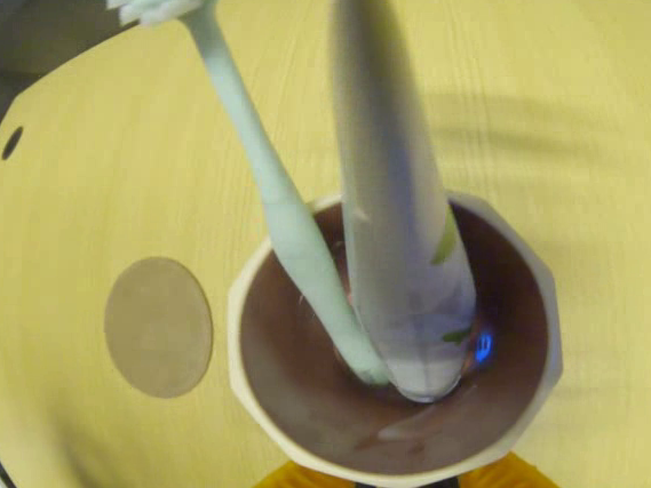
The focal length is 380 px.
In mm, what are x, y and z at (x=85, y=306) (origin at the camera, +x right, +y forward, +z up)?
(-182, 234, -44)

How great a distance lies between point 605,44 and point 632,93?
0.206 ft

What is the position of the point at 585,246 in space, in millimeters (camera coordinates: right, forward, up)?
(136, 165, 3)

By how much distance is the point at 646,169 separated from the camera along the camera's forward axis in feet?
0.55

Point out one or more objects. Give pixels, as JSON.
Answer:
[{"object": "cup", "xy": [393, 433]}]

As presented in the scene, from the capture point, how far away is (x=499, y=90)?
20.5cm

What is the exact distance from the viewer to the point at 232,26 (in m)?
0.29

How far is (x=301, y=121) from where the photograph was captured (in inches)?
9.12

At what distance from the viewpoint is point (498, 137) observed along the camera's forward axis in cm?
19.6

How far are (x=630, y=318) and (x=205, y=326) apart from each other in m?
0.24

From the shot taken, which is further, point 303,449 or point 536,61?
point 536,61

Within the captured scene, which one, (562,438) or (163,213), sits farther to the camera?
(163,213)

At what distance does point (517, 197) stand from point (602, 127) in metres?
0.09

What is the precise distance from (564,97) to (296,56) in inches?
7.47

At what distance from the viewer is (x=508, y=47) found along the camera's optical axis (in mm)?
214

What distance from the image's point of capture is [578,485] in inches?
4.99

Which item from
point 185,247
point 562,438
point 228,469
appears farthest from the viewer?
point 185,247

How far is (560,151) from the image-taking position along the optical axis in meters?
0.18
